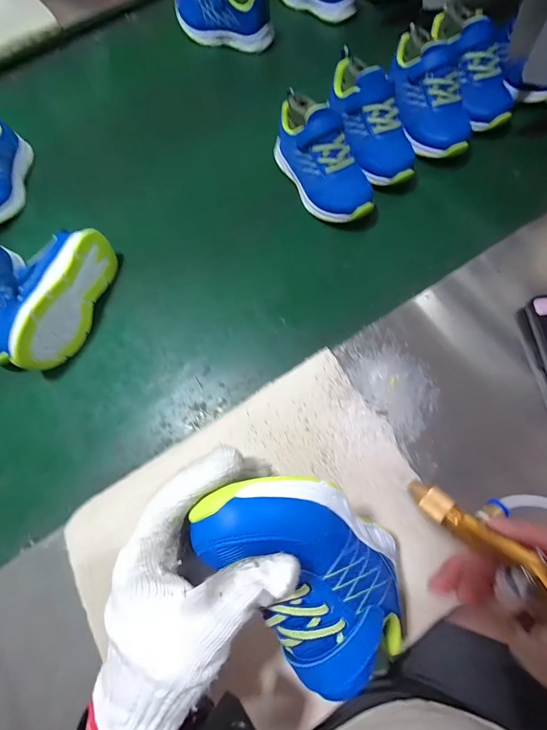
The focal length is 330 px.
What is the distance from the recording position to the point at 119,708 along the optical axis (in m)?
0.16

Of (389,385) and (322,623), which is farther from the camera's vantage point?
(389,385)

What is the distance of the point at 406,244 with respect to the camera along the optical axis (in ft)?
1.41

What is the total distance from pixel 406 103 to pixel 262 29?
0.29 meters

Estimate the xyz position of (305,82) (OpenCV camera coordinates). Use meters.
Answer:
(0.064, -0.564, 0.663)

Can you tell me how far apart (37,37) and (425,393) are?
0.87m

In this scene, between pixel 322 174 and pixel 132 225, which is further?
pixel 132 225

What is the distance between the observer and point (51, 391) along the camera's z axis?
1.284ft

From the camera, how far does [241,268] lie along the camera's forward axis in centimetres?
44.2

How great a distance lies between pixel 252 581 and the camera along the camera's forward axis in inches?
6.05

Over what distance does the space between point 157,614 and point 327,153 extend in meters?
0.46

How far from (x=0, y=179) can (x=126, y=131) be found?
0.21 metres

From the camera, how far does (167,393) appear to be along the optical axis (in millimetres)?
382

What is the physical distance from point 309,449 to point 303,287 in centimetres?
20.7

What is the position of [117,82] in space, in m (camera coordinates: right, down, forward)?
(-0.267, -0.484, 0.568)

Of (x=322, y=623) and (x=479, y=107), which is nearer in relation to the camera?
(x=322, y=623)

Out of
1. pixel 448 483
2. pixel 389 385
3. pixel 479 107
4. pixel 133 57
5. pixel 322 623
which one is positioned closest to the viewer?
pixel 322 623

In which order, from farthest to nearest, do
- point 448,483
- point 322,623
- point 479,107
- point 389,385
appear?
point 448,483 → point 479,107 → point 389,385 → point 322,623

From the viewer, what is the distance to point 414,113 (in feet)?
1.48

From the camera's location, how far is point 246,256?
1.482 ft

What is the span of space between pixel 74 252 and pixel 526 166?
610 mm

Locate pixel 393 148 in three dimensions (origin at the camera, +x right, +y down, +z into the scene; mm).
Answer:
(155, -280, 429)

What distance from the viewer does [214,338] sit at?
0.40 m
